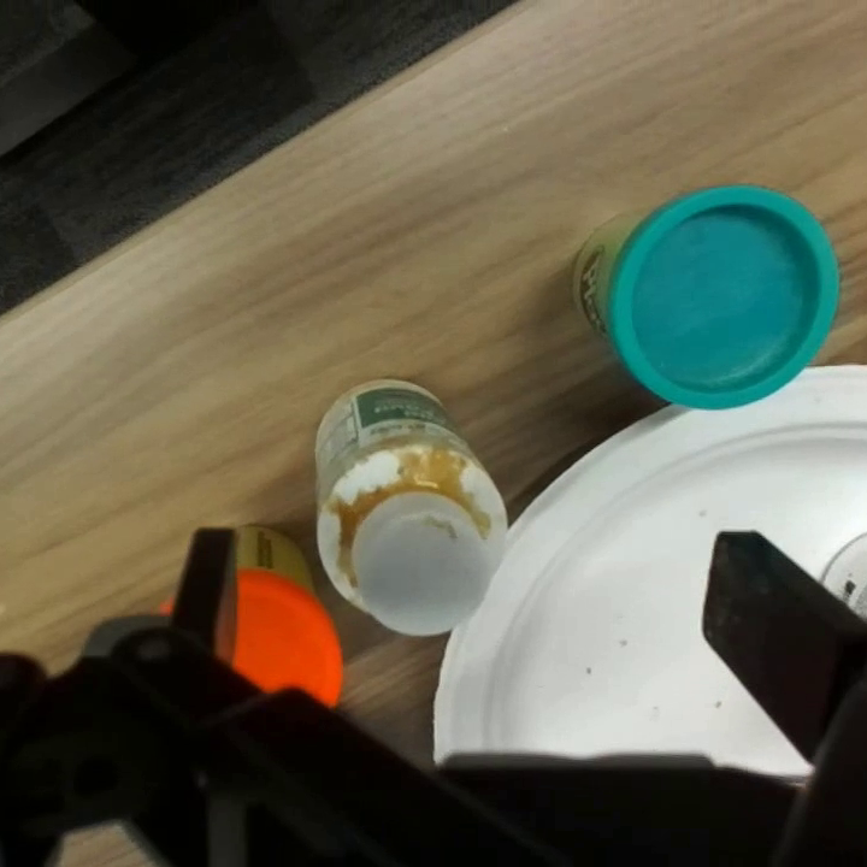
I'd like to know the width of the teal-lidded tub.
5.2 centimetres
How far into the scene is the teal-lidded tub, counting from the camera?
20.6 centimetres
